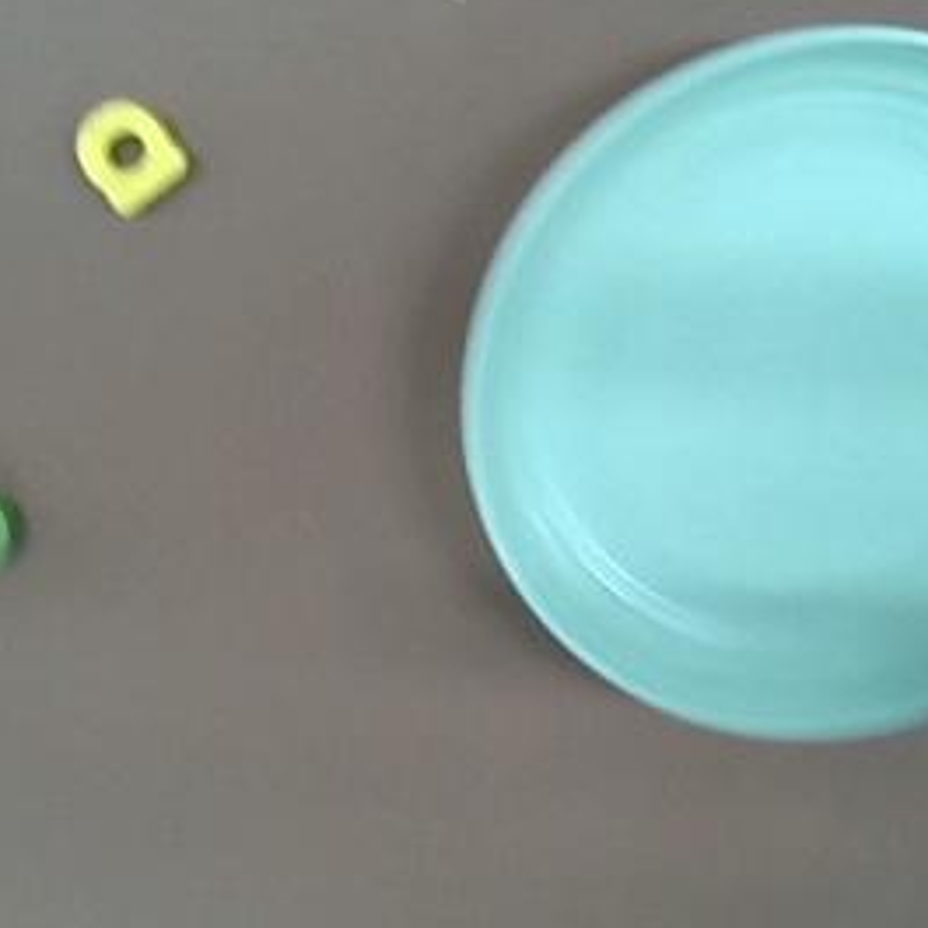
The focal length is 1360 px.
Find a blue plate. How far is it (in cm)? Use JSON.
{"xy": [831, 362], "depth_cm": 38.4}
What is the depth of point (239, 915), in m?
0.45
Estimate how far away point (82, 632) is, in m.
0.42
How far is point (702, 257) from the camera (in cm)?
37.3
